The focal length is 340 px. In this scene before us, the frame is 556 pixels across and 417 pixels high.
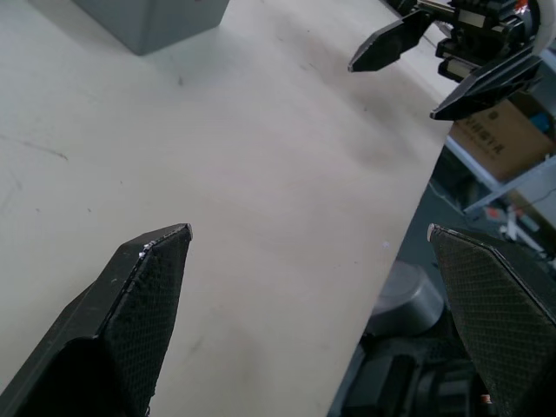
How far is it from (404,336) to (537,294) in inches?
12.21

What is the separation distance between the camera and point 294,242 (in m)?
0.165

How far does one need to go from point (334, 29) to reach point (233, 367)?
29.8 cm

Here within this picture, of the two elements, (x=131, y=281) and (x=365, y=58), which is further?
(x=365, y=58)

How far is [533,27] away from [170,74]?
0.234 metres

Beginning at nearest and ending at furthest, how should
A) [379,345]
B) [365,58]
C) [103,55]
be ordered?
[103,55], [365,58], [379,345]

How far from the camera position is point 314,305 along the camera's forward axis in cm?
15.3

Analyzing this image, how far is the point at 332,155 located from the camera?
0.215m

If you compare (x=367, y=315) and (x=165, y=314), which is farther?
(x=367, y=315)

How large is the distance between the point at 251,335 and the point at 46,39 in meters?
0.158

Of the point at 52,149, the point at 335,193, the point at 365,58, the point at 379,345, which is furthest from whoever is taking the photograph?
the point at 379,345

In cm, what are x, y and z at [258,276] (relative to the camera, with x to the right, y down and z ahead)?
(-0.8, 2.9, 14.5)

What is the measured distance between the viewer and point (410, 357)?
24.8cm

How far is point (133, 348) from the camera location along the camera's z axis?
63 mm

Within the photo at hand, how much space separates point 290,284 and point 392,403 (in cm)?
13.6

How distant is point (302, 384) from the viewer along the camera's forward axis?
0.130m

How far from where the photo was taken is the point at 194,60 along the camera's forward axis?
19.5 centimetres

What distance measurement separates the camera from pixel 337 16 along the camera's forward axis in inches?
12.86

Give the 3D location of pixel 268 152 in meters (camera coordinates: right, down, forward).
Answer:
(-0.006, -0.030, 0.187)

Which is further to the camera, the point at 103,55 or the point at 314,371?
the point at 103,55

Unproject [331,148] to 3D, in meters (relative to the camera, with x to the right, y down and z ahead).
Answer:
(0.034, -0.037, 0.219)

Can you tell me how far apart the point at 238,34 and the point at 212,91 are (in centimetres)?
6.7

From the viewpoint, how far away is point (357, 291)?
0.170m
